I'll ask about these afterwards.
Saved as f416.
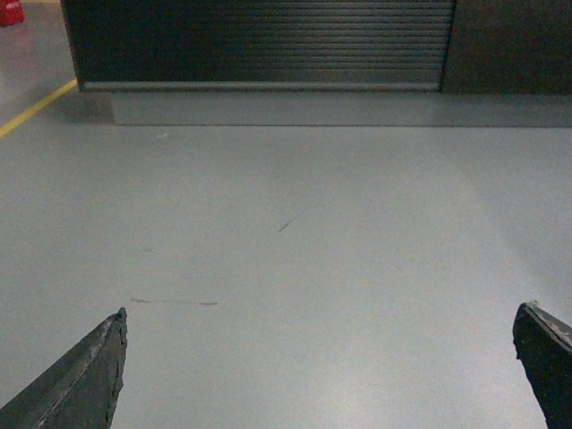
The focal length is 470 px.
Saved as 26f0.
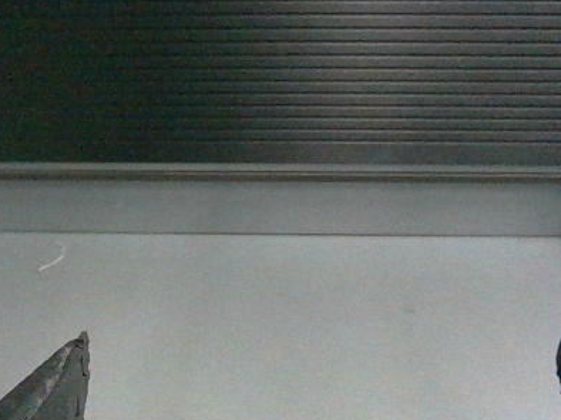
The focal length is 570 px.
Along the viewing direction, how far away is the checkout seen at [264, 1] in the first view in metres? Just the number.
1.58

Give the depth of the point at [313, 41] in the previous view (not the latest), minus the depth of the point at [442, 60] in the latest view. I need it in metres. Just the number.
0.65

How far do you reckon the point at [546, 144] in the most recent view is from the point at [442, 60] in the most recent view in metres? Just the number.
0.25

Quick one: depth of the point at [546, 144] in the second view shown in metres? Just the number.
1.04

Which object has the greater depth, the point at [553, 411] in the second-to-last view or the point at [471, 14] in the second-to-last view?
point at [471, 14] in the second-to-last view

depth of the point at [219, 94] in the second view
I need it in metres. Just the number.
1.03

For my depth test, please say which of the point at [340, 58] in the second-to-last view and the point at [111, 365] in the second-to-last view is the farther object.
point at [340, 58] in the second-to-last view

